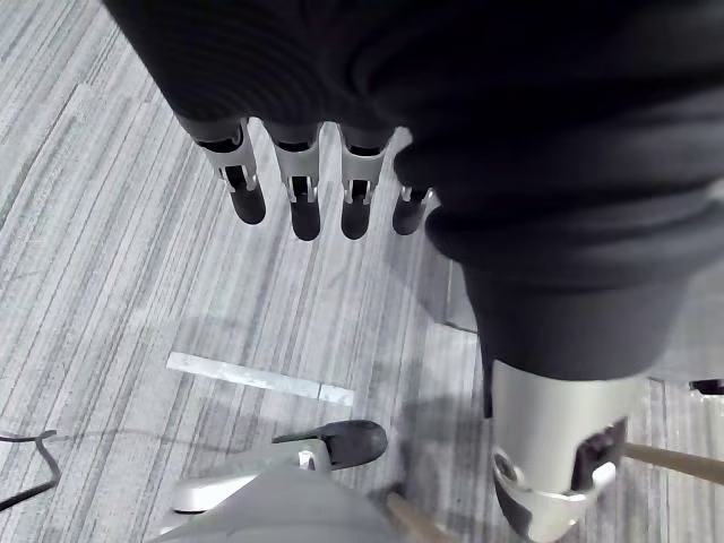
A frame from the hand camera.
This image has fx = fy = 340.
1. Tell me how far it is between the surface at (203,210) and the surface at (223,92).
approximately 64.1 cm
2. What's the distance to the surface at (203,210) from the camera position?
approximately 63.2 cm
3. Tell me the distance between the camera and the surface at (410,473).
approximately 55.5 cm
